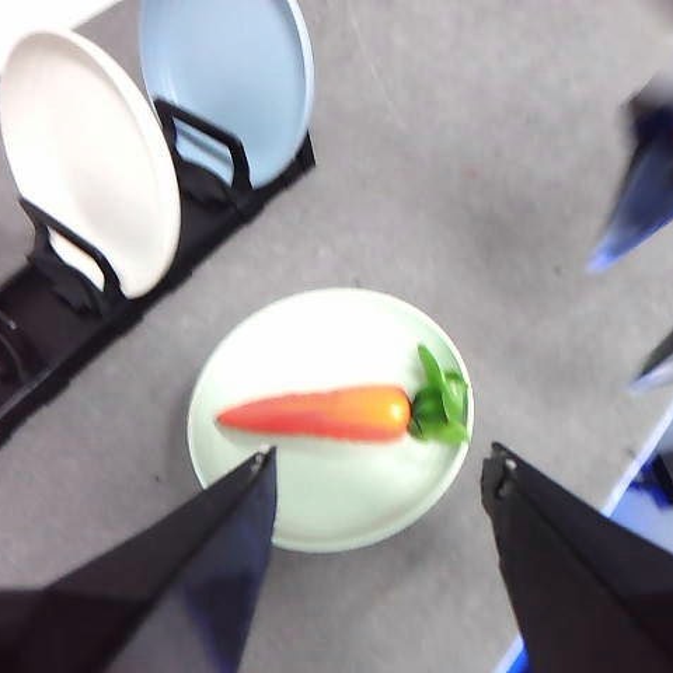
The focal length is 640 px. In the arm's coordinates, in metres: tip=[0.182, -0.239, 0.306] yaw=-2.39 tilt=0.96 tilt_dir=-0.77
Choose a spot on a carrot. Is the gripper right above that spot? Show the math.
Carrot: at (358, 412)
Going straight down, the gripper lands at: (422, 669)
Gap right in the picture ≈ -0.035 m
Gap up in the picture ≈ 0.148 m
Picture right, in the arm's axes = (cos(yaw), sin(yaw)) = (cos(-2.39), sin(-2.39)) = (-0.731, -0.683)
Picture up, in the arm's axes = (-sin(yaw), cos(yaw)) = (0.683, -0.731)
Move = gap right · picture right + gap up · picture up = -0.035 · (-0.731, -0.683) + 0.148 · (0.683, -0.731) = (0.127, -0.084) m
Target = tip + move = (0.182, -0.239) + (0.127, -0.084) = (0.309, -0.323) m
Length of the move = √(0.127² + (-0.084)²) = 0.152 m
Lined up (within 0.02 m)? 0.152 ≥ 0.02, so no
